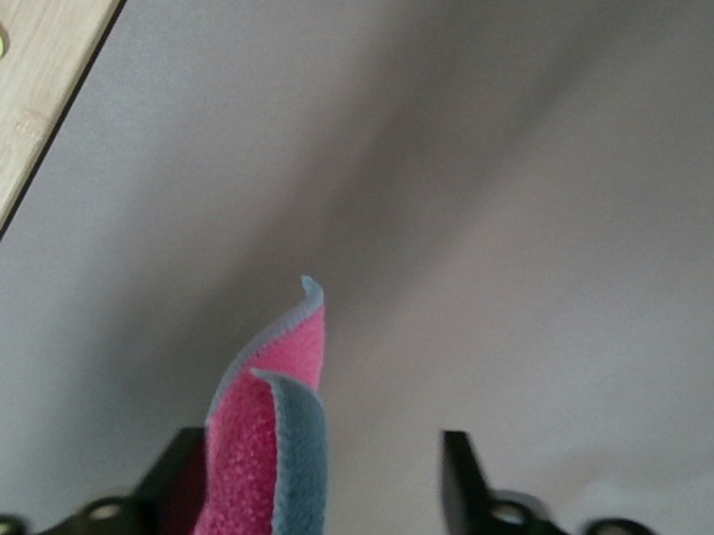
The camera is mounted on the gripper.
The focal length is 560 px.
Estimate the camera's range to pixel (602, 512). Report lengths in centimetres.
I'd estimate 55 cm.
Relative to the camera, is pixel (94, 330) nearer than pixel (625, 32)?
no
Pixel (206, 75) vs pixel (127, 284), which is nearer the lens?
Pixel (206, 75) is the nearer one.
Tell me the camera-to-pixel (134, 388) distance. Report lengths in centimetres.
Roughly 42 cm.
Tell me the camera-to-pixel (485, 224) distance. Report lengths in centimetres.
It's 38 cm away.
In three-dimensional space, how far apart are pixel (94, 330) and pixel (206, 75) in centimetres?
roughly 20 cm
